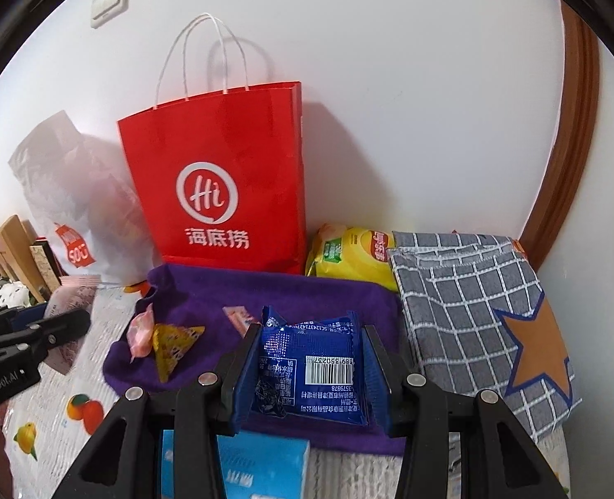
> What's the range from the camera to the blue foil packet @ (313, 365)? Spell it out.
Ninety-five millimetres.
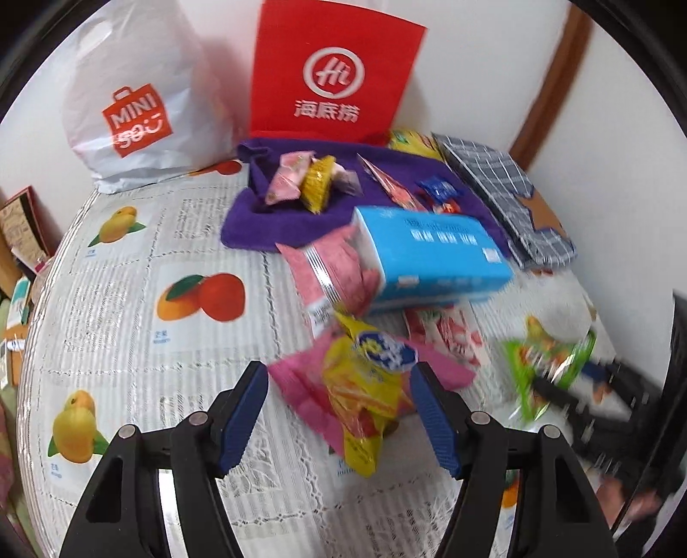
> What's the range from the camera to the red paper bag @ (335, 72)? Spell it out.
Two hundred seventy millimetres.
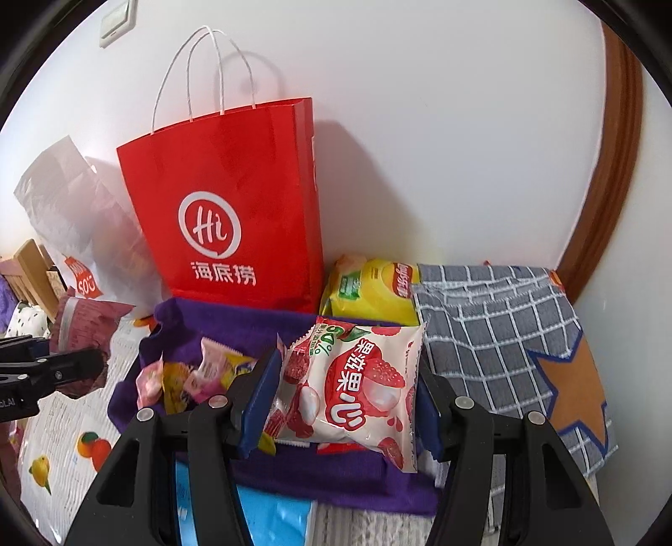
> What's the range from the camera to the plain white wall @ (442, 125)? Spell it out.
Two hundred sixty-three millimetres.
